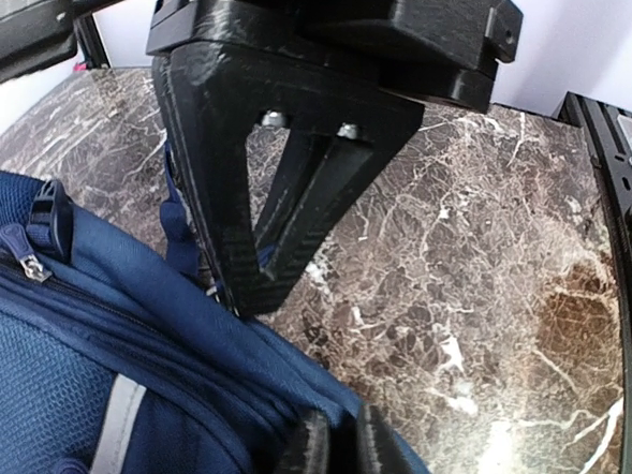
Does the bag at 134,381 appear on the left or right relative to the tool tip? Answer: left
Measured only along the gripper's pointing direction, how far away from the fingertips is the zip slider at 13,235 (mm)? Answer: about 51 millimetres
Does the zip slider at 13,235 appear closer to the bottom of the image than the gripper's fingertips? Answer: no
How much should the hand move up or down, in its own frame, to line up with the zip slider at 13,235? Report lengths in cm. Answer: up by 3.1 centimetres
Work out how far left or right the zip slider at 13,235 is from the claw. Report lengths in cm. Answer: left by 15.3 centimetres
